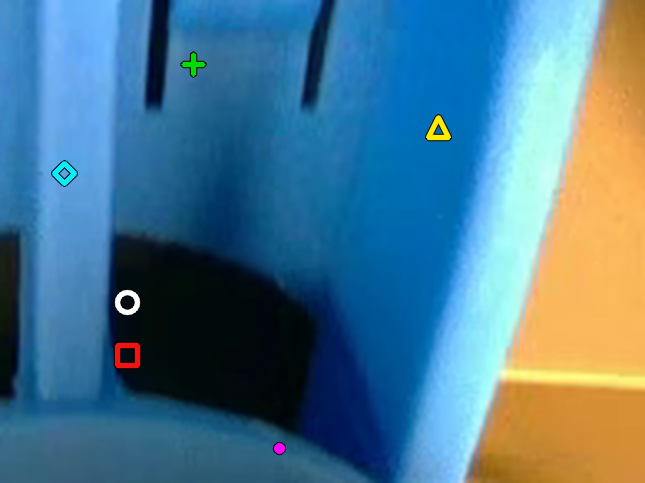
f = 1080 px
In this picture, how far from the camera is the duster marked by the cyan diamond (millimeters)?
60 millimetres
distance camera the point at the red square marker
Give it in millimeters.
73 millimetres
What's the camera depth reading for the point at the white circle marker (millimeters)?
72 millimetres
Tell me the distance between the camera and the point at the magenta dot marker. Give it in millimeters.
67 millimetres
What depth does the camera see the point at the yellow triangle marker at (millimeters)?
68 millimetres
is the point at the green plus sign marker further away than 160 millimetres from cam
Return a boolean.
false
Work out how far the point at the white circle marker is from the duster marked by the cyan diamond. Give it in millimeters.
15 millimetres
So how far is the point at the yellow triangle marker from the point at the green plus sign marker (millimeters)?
15 millimetres
